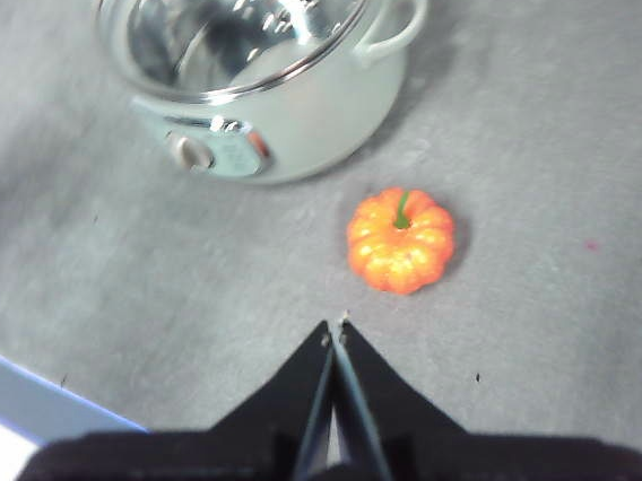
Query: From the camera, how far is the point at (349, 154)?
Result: around 451mm
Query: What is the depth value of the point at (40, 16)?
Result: around 692mm
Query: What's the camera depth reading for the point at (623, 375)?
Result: around 344mm
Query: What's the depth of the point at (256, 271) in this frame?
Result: around 449mm
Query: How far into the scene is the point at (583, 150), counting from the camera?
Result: around 419mm
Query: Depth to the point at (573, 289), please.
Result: around 376mm
